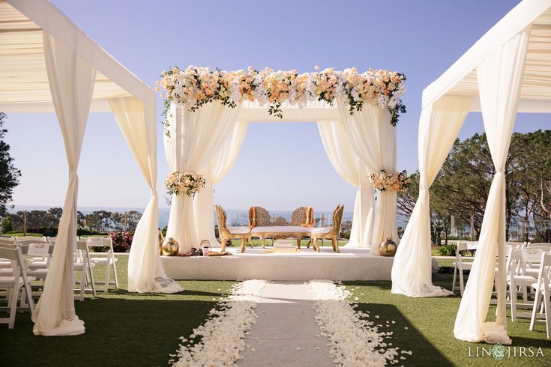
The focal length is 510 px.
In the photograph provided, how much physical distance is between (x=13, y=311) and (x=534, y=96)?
7.32 meters

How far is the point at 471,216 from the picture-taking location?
20.8 meters

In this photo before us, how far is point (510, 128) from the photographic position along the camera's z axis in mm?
4590

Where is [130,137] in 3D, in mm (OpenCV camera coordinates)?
(-2116, -674, 7406)

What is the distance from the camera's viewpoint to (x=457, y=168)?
21250 millimetres

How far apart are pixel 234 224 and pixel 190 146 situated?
897 cm

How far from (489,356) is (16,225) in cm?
2035

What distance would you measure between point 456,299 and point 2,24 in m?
6.17

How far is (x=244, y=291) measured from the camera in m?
7.32

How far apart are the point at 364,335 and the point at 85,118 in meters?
3.54

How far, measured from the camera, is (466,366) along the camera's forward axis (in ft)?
12.6

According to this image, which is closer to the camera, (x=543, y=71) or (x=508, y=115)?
(x=508, y=115)

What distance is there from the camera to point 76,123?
200 inches

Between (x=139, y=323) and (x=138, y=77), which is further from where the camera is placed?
(x=138, y=77)

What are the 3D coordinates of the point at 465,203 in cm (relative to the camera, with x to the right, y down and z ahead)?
(779, 81, 2070)

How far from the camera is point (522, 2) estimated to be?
425 centimetres

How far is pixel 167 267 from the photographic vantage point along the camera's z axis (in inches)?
339

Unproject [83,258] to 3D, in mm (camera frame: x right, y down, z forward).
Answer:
(-2400, 933, 6332)

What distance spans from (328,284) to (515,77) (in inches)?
177

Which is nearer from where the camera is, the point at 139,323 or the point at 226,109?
the point at 139,323

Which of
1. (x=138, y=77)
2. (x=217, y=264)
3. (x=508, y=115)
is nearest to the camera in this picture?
(x=508, y=115)

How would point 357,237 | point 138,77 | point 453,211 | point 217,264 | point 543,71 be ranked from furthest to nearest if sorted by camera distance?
point 453,211 → point 357,237 → point 217,264 → point 138,77 → point 543,71

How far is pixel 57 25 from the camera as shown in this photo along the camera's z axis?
4.64 m
